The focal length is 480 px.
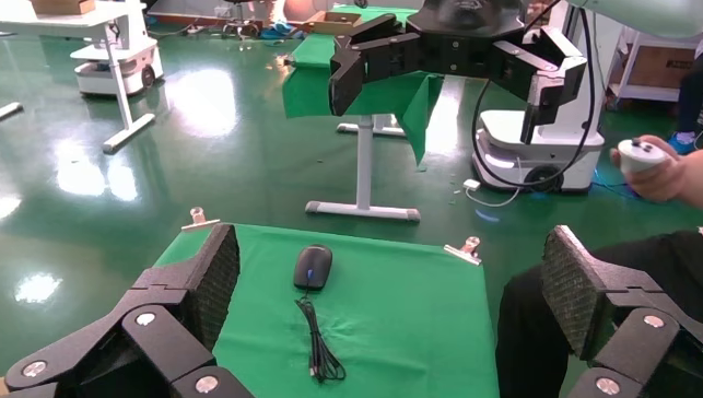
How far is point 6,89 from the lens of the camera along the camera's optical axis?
3.722 metres

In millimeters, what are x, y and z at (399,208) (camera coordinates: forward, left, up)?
(2283, -232, -46)

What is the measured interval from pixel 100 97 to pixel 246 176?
176.5 cm

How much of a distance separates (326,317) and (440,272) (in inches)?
8.82

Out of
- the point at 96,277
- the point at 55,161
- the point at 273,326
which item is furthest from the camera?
the point at 55,161

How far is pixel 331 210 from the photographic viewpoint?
2.232 m

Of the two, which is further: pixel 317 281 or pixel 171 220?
pixel 171 220

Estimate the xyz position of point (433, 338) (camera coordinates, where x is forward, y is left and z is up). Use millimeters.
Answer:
(702, -123, -209)

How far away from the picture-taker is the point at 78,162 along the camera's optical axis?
2777mm

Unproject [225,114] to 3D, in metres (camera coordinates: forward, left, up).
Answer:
(3.404, 0.886, 0.597)

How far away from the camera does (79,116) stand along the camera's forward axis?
3.318m

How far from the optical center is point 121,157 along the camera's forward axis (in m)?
2.821

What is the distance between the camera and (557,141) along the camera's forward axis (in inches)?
91.72

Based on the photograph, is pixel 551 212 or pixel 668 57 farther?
pixel 668 57

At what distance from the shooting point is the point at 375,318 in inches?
28.86

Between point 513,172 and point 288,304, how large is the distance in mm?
1963

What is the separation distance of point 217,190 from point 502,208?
1462 millimetres

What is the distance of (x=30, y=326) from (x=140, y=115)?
196.4 centimetres

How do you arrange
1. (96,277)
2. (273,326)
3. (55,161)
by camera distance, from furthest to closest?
(55,161) > (96,277) > (273,326)

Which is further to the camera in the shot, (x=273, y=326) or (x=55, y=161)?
(x=55, y=161)

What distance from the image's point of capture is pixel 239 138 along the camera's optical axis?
3.084 meters

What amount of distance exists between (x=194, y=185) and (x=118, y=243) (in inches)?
21.71

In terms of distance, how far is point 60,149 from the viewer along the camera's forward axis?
9.554ft
